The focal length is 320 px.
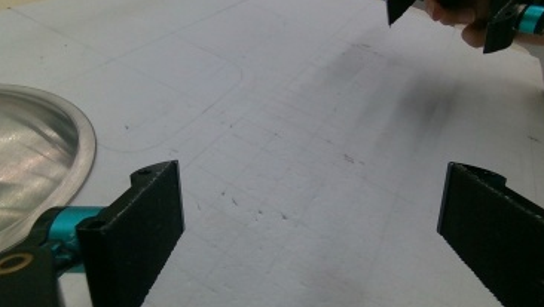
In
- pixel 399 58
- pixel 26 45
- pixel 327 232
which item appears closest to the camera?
pixel 327 232

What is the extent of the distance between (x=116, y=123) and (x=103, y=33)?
0.434 ft

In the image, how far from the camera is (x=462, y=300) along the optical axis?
6.67 inches

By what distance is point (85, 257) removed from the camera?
0.066 metres

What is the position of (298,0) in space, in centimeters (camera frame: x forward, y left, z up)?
(44.6, -3.6, 21.0)

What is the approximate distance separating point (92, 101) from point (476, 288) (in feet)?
0.906

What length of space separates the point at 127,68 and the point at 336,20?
0.897 ft

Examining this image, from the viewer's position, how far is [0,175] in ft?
0.593

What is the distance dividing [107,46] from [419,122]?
285 millimetres

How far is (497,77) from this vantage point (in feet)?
1.240

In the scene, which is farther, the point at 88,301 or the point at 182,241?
the point at 182,241

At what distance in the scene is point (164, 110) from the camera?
0.241m

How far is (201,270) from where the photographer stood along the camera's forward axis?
0.160 metres

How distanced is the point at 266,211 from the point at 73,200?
0.106 metres

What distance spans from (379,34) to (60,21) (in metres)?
0.351

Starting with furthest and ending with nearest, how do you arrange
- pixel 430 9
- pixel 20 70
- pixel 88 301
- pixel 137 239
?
pixel 430 9
pixel 20 70
pixel 88 301
pixel 137 239

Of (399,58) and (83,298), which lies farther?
(399,58)

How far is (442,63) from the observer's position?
38.1cm

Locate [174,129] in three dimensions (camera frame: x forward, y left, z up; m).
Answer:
(0.229, 0.068, 0.017)

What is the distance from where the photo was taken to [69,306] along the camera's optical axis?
13.4 cm

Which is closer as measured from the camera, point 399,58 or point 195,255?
point 195,255

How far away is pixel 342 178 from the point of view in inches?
8.68

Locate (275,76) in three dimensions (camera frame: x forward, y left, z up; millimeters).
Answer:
(299, -4, 71)
